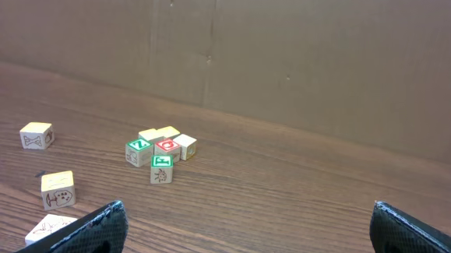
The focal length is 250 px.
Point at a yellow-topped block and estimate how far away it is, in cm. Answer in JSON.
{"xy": [58, 187], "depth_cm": 28.9}
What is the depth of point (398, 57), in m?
0.54
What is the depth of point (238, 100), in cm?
62.9
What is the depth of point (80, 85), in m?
0.63
